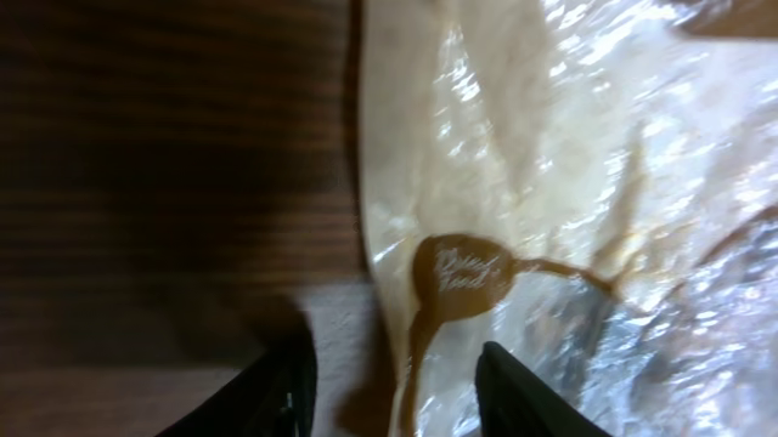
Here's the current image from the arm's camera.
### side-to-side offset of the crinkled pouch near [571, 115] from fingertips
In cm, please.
It comes to 4.0 cm to the right.

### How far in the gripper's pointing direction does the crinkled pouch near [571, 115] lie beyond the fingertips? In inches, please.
0.6 in or so.

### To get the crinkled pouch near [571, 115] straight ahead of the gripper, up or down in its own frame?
The gripper should go up.

